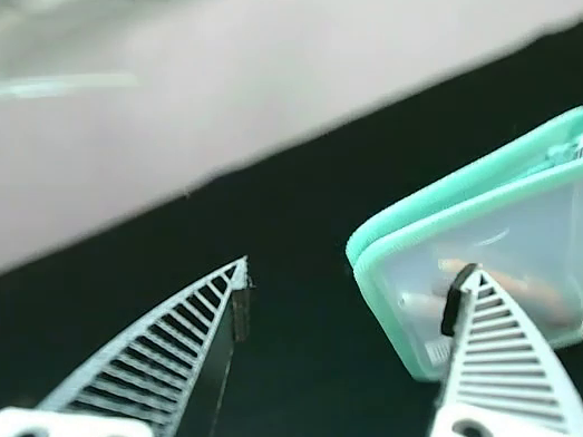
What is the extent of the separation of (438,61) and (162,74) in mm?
305

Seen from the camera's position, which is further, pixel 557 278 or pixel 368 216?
pixel 368 216

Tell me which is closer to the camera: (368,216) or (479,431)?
(479,431)

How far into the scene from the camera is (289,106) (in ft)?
1.847

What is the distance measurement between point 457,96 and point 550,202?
13.60 inches

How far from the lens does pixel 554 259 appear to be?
0.874ft

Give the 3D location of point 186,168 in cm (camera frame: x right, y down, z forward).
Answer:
(-12.4, -5.9, 59.5)

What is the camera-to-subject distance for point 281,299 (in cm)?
46.6

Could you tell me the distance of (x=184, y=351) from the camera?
106 millimetres

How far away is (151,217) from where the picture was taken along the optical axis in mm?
603

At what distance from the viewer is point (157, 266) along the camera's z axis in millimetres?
550

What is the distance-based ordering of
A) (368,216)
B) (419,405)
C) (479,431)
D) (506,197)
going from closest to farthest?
(479,431)
(506,197)
(419,405)
(368,216)

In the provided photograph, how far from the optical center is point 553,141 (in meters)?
0.230

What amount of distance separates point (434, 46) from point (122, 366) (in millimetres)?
538

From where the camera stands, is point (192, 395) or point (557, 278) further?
point (557, 278)

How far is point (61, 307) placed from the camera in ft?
1.850

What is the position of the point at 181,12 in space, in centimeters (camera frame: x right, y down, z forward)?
(-10.1, -18.9, 46.0)

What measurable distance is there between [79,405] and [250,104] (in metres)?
0.488

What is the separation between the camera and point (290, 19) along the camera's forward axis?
48.9cm

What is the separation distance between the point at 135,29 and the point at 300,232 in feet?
0.809

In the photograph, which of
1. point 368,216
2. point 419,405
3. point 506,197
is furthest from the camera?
point 368,216

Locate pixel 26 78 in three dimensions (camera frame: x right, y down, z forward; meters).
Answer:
(-0.248, -0.131, 0.472)

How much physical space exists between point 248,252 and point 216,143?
0.467 feet
